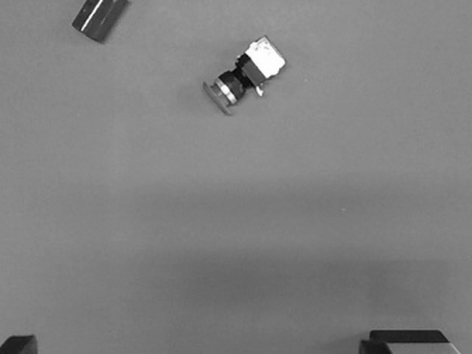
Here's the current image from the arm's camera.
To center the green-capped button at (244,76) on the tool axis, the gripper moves 2.0 centimeters to the right and 9.0 centimeters up.
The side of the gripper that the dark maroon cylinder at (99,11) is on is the left.
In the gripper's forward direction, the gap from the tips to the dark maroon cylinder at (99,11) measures 37.5 centimeters.
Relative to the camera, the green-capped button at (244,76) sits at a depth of 52.3 centimeters.
